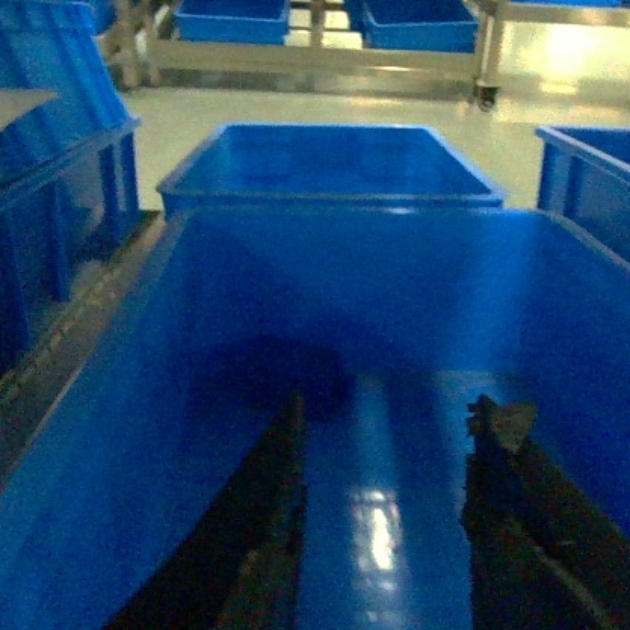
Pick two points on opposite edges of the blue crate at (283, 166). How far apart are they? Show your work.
Actual span ≈ 31.6 cm
Edge pixels: (177, 168), (468, 163)
Span in pixels = √((468 - 177)² + (168 - 163)²) = 291 px
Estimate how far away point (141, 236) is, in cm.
86.0
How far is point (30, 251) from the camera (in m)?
0.578
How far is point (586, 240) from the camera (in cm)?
44.5
